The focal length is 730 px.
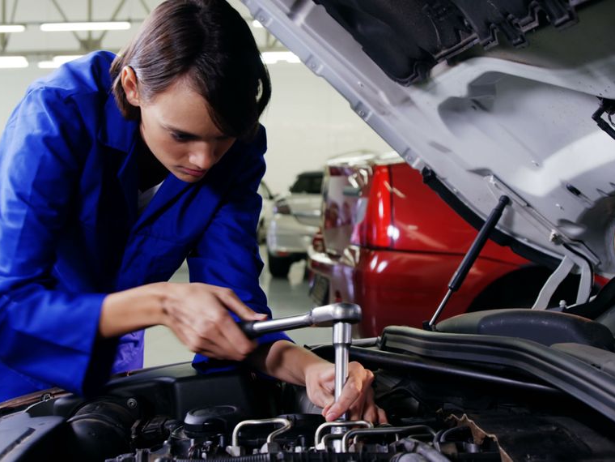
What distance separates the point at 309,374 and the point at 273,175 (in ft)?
40.4

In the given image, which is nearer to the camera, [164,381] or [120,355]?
[164,381]

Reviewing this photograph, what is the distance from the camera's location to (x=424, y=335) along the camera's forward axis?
4.65ft

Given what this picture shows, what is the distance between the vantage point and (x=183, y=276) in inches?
306

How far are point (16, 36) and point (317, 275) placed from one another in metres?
12.0

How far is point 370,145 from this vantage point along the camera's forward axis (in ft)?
42.7

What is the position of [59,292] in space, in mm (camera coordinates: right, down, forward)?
(-400, 99, 1215)

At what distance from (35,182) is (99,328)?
259 millimetres

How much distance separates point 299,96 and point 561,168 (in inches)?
465

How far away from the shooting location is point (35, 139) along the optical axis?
1238mm

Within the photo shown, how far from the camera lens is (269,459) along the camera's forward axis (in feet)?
2.99

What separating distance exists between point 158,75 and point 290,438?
2.01 feet

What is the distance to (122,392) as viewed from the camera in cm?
135

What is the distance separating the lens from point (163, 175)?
1.55m

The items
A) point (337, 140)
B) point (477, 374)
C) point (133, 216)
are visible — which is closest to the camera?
point (477, 374)

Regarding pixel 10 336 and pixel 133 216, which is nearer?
pixel 10 336

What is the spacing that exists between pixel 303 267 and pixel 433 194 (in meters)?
5.51

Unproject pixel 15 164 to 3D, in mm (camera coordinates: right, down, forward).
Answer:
(-477, -108, 1237)

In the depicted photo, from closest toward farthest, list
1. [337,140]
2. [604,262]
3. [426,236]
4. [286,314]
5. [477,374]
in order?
[477,374] → [604,262] → [426,236] → [286,314] → [337,140]

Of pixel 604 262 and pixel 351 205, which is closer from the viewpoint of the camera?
pixel 604 262

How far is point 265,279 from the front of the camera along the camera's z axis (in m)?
7.64

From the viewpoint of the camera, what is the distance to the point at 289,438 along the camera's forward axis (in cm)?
109

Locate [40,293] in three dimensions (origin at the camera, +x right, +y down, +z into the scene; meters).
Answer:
(-0.43, 0.10, 1.20)
